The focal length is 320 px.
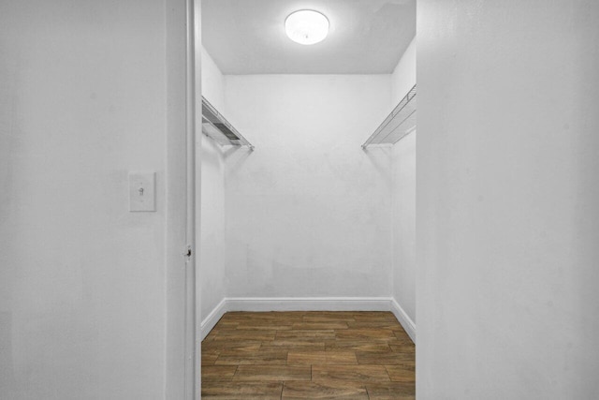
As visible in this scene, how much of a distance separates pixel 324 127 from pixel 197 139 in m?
2.14

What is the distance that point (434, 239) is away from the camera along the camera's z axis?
1.05 metres

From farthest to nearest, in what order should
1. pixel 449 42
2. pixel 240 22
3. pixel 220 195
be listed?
pixel 220 195 > pixel 240 22 > pixel 449 42

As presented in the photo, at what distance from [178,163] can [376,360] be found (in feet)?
5.82

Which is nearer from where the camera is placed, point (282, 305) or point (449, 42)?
point (449, 42)

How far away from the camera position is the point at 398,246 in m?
2.91

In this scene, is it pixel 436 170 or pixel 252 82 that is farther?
pixel 252 82

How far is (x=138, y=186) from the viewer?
40.0 inches

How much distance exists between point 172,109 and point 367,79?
8.20 feet

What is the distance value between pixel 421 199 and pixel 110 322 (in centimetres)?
112

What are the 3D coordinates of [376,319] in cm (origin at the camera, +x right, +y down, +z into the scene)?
(68, 105, 283)

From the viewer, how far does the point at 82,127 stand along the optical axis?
102cm

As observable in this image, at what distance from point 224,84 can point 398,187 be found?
1.92 metres

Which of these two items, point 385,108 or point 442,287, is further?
point 385,108

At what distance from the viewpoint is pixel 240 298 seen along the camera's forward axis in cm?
311

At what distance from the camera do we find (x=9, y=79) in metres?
1.01

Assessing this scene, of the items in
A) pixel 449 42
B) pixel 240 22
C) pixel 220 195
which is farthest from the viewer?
pixel 220 195

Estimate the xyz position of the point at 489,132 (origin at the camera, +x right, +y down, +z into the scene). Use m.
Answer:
(0.44, -0.16, 0.75)

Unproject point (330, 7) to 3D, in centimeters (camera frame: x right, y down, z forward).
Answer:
(20, -122, 204)

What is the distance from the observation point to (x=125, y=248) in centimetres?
102

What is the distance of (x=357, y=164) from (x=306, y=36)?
1288 mm

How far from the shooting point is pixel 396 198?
2.96 metres

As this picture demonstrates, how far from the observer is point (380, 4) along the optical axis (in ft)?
6.62
